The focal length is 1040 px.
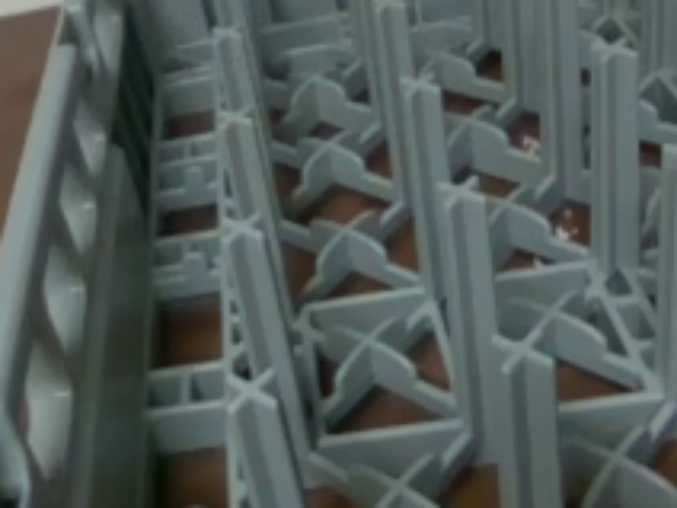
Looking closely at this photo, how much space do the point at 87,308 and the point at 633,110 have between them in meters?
0.17

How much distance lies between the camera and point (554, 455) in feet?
0.82

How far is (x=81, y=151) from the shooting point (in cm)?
30.1

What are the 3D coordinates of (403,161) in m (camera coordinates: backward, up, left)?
(-0.380, 0.034, -0.022)

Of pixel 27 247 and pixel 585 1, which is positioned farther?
pixel 585 1

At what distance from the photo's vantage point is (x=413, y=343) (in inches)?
13.44

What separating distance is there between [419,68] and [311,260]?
0.13 meters

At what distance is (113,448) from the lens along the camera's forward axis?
0.28 m

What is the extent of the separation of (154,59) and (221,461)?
0.718 ft

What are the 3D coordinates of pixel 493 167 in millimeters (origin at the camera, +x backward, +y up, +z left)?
(-406, 34, -57)

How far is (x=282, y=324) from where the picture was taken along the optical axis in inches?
11.23

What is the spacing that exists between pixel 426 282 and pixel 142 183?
0.378 ft

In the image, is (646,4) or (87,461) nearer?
(87,461)

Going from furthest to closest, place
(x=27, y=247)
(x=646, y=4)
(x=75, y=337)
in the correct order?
(x=646, y=4)
(x=75, y=337)
(x=27, y=247)

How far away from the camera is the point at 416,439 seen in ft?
0.98

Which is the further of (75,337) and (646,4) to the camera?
(646,4)

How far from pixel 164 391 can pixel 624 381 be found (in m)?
0.13

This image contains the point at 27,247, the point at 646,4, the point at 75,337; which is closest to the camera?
the point at 27,247

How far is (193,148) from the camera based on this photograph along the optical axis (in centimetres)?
43.0

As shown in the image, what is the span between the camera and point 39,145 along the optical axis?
0.905ft

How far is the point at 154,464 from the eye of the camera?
0.31m

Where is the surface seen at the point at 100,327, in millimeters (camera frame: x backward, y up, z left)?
(-287, -20, 67)
